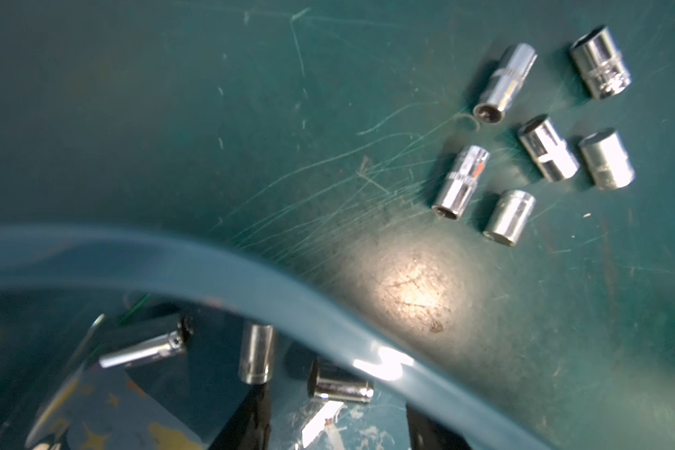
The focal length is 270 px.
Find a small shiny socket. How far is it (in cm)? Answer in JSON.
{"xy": [602, 149], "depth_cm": 11.7}
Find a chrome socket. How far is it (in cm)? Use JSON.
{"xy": [506, 82], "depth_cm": 10.2}
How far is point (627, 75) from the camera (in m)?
0.112
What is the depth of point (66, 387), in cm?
8.1
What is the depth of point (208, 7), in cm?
8.2
